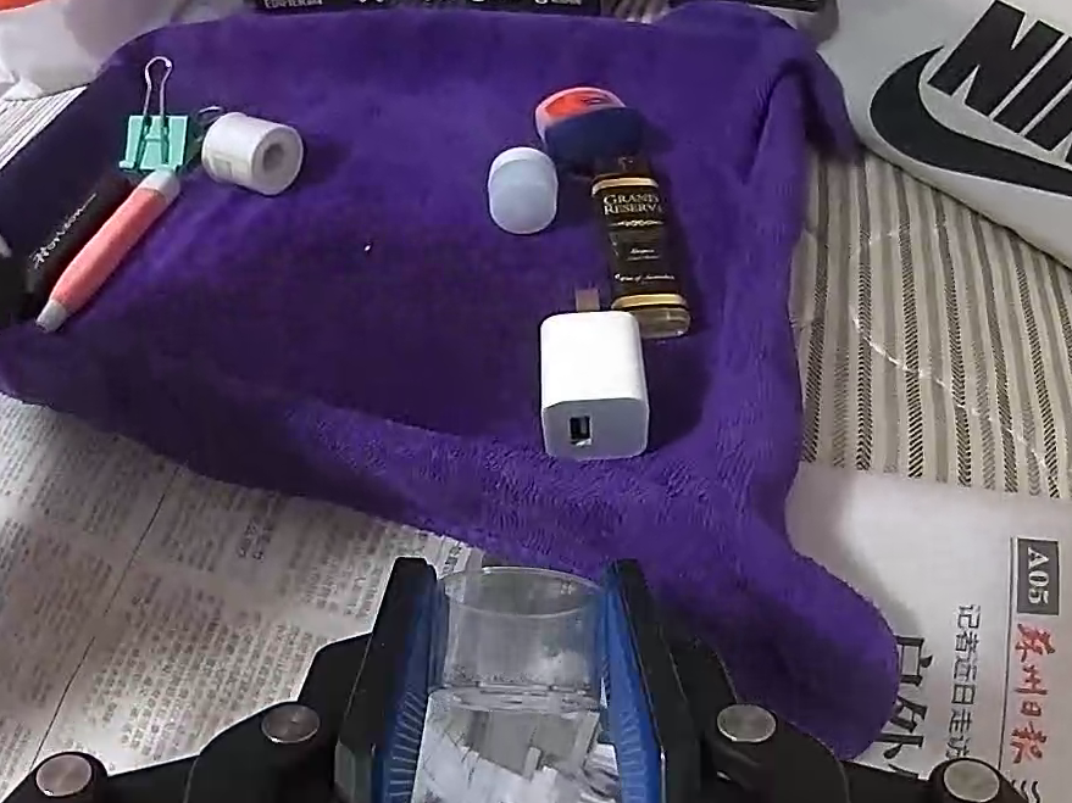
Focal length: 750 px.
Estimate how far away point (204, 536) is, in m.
0.201
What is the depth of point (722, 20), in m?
0.265
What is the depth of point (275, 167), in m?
0.277
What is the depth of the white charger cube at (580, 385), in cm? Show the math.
Physical size ≈ 2.5 cm
Opposite edges: (542, 386), (646, 384)
Apparent size = sqrt((646 - 542)^2 + (386 - 384)^2) = 104 px
Depth = focal length * physical size / apparent size = 750 * 2.5 / 104 = 18.0 cm
